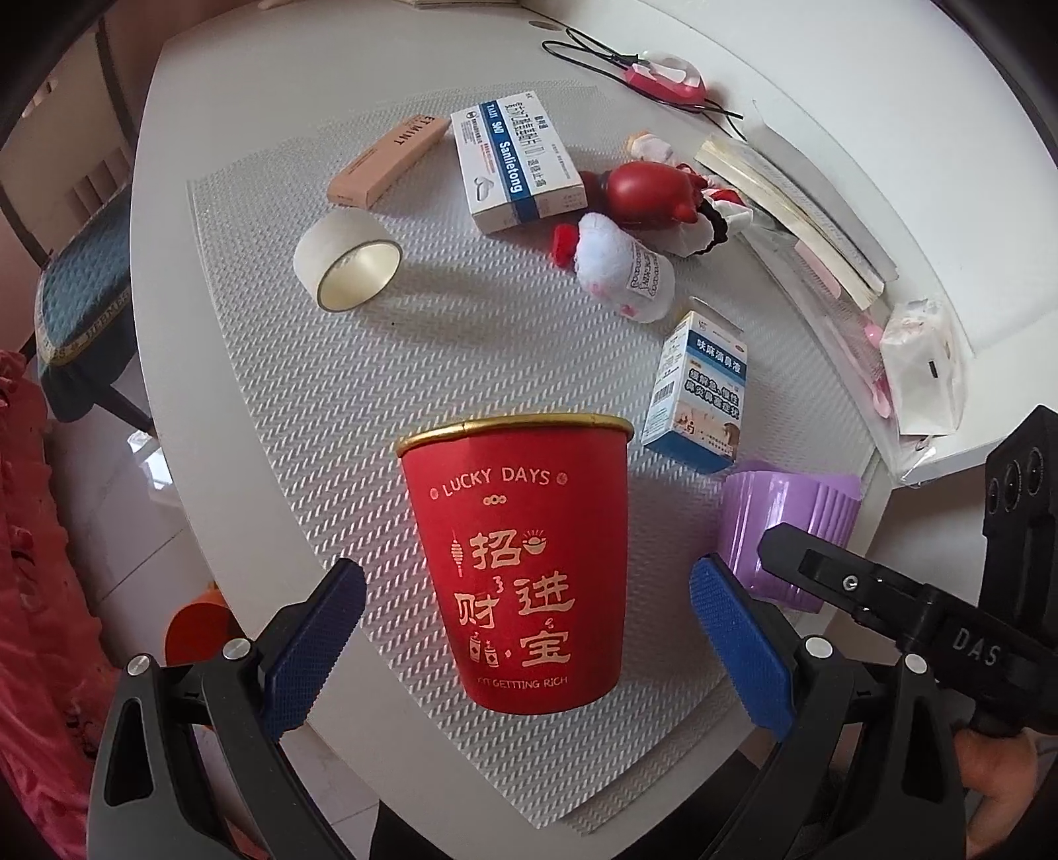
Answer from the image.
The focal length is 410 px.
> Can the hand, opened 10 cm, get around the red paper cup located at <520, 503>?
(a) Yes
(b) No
(a)
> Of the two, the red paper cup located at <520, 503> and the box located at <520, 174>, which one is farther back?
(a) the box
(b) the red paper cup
(a)
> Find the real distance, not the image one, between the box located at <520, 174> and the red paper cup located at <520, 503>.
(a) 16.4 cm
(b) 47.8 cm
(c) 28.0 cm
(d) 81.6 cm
(a)
